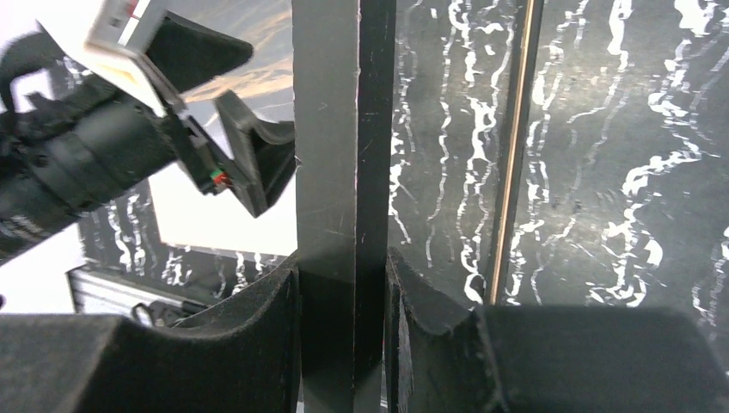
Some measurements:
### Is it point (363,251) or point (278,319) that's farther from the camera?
point (363,251)

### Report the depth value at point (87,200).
19.2 centimetres

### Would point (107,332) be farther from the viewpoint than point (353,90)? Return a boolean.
false

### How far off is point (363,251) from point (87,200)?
16.5 centimetres

